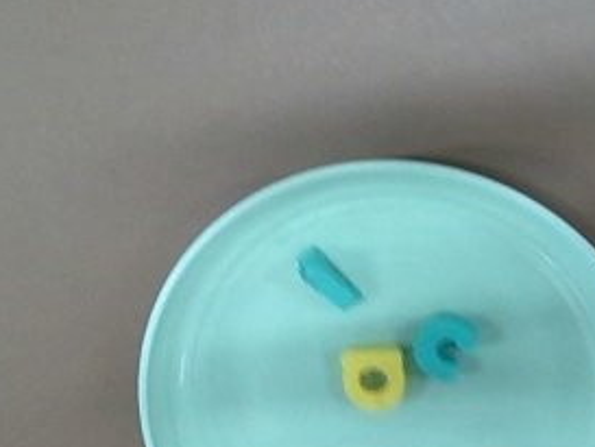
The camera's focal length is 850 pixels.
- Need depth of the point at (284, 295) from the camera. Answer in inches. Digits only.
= 13
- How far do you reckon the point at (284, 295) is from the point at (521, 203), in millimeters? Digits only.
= 98
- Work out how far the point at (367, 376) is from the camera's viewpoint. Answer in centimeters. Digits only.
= 32
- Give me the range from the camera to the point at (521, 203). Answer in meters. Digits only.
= 0.28
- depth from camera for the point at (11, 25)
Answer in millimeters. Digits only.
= 332
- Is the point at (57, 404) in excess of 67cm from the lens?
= no
